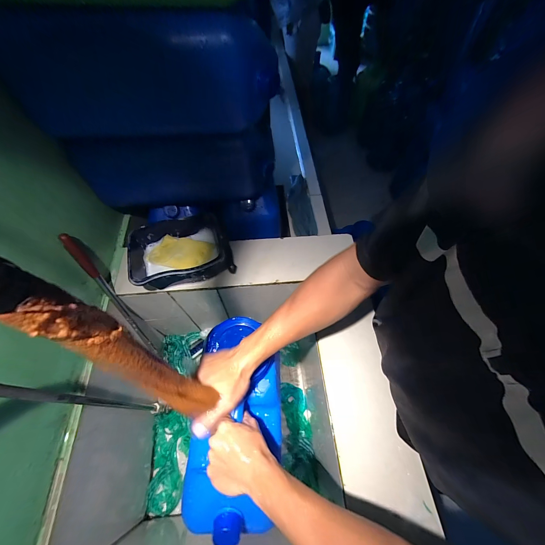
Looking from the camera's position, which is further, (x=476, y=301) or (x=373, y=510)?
(x=373, y=510)

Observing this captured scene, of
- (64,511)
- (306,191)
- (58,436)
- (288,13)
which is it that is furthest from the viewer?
(288,13)

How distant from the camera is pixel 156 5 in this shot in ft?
1.111

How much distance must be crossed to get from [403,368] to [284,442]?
55.9cm

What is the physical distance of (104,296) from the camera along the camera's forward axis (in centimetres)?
57.9

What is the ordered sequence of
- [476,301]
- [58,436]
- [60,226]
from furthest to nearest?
1. [60,226]
2. [58,436]
3. [476,301]

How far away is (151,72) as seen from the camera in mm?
392

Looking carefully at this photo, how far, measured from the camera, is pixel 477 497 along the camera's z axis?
9.49 inches

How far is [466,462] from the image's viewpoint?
247 mm

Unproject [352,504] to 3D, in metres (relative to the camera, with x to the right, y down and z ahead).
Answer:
(0.129, 0.375, 0.406)

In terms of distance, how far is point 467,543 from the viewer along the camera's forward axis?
37.7 centimetres

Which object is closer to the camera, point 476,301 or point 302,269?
point 476,301

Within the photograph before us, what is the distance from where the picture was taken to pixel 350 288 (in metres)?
0.369

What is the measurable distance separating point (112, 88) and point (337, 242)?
0.540 meters

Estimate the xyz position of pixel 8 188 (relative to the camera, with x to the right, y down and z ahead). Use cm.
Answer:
(-39.9, -12.6, 37.9)

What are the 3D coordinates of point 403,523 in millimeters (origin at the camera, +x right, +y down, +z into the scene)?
(204, 393, 393)

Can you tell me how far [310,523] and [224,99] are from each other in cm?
60.7

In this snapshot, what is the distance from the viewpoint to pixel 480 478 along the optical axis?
232 mm

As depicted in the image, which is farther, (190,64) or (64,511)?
(64,511)

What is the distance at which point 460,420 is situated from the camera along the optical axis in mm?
242

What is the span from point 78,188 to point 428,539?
89.7 centimetres

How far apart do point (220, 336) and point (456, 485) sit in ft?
1.218

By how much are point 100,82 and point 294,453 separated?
3.076 ft
